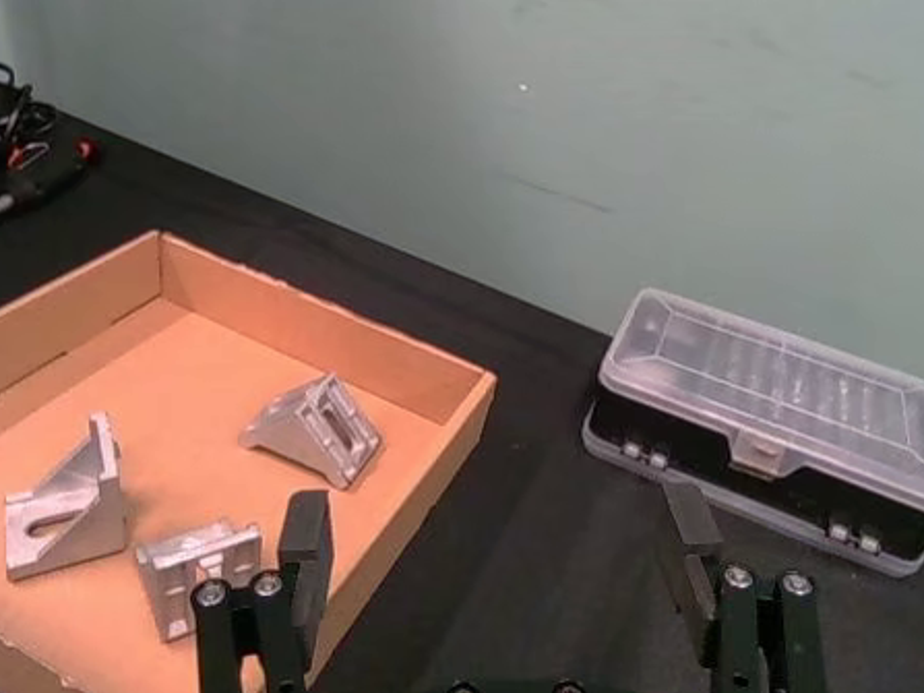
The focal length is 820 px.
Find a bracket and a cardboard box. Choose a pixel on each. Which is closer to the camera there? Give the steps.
Bracket: at (315, 425), depth: about 34.6 cm
Cardboard box: at (162, 336), depth: about 42.0 cm
Depths: 34.6 < 42.0
Answer: bracket
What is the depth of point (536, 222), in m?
0.79
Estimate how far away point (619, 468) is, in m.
0.39
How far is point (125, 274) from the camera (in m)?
0.42
